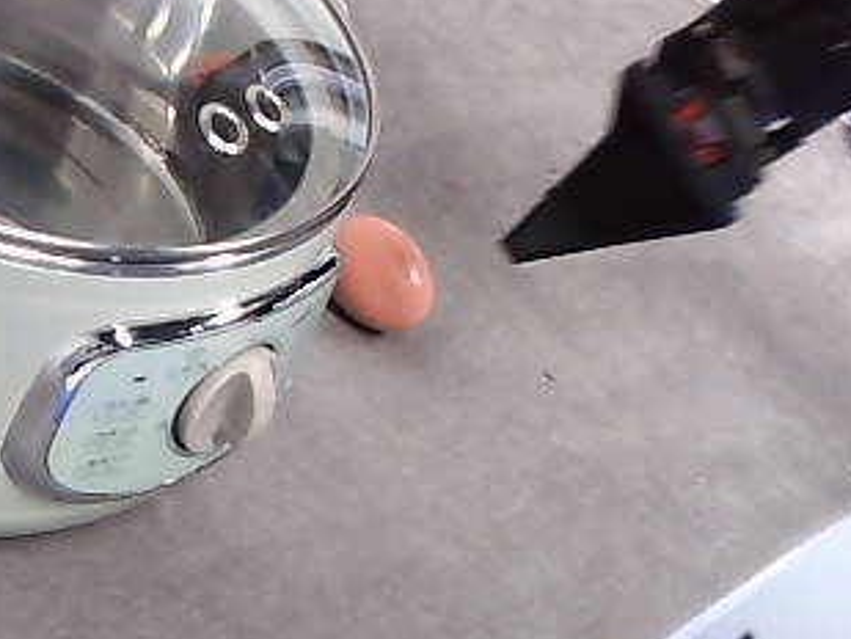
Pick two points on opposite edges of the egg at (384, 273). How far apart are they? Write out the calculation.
Physical span ≈ 5.1 cm
Opposite edges: (384, 218), (384, 329)
Span in the image = 329 − 218 = 111 px
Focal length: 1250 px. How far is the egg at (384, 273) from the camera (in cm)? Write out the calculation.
Distance from the camera = focal length × physical span ÷ span in the image = 1250 × 5.1 ÷ 111 = 57.4 cm
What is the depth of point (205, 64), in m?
0.435
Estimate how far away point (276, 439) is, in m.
0.499
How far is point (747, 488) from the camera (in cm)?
60.9
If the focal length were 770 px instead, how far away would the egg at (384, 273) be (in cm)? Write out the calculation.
Distance from the camera = focal length × physical span ÷ span in the image = 770 × 5.1 ÷ 111 = 35.4 cm
